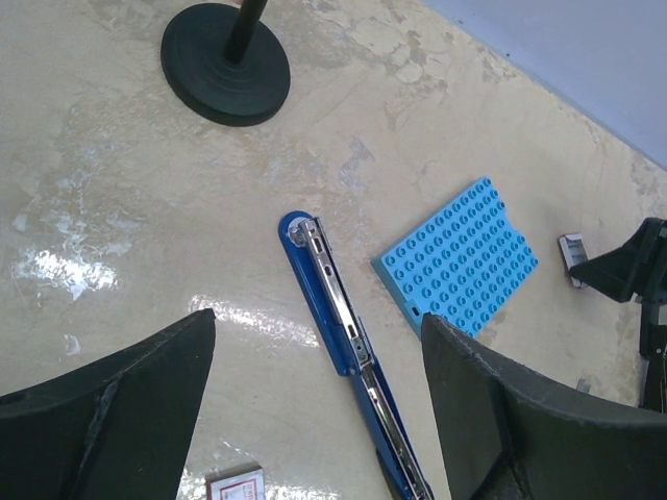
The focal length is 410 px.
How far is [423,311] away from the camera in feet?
1.294

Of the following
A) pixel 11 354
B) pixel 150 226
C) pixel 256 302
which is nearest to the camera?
pixel 11 354

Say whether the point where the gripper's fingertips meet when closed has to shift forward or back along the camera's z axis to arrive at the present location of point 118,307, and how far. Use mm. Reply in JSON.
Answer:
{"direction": "forward", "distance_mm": 143}

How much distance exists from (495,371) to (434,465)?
35.0 cm

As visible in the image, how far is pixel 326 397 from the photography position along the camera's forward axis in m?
0.351

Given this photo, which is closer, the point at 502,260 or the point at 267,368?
the point at 267,368

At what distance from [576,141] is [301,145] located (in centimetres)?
46.8

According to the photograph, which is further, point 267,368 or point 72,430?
point 267,368

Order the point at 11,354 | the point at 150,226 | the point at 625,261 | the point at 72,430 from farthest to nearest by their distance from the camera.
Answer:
the point at 625,261
the point at 150,226
the point at 11,354
the point at 72,430

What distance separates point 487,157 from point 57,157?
17.86 inches

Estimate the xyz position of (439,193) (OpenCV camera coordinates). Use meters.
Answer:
(0.112, -0.068, 0.461)

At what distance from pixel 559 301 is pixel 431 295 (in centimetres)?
22.9

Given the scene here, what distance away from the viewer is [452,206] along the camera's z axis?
0.440 m

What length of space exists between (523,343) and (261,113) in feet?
1.267

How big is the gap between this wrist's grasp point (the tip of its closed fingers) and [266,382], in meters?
0.205

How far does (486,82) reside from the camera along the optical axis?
545 mm

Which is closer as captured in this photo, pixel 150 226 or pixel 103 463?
pixel 103 463

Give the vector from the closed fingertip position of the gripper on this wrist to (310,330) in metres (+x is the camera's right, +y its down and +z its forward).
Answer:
(-0.018, 0.043, 0.208)

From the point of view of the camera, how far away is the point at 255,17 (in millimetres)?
305

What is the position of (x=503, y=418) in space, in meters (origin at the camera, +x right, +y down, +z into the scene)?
(0.032, 0.032, 0.078)

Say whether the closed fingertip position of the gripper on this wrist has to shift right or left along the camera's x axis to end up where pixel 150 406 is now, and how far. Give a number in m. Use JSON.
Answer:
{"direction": "left", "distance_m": 0.037}

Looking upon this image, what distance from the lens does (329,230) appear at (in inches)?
15.20

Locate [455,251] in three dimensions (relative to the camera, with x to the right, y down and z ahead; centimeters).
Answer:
(12.2, -0.2, 43.0)

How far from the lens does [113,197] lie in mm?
305

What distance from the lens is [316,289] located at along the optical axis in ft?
1.165

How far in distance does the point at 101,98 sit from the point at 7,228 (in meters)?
0.120

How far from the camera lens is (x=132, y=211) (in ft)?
1.015
